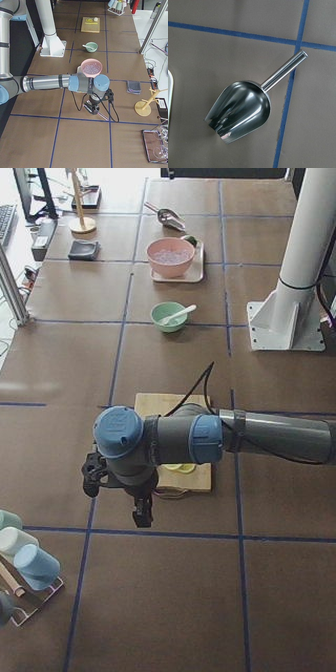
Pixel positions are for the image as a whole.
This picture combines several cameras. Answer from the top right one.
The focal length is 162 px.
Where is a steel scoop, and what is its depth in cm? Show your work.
Position in the image: (240, 112)
Edges: (216, 132), (304, 51)
Size in the image = √((304 − 216)² + (132 − 51)²) = 120 px
Actual size ≈ 23.6 cm
Depth = focal length × actual size / size in the image = 162 × 23.6 / 120 = 31.9 cm
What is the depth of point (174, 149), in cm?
36.0
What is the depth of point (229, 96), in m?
0.309
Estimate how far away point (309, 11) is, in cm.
31.3
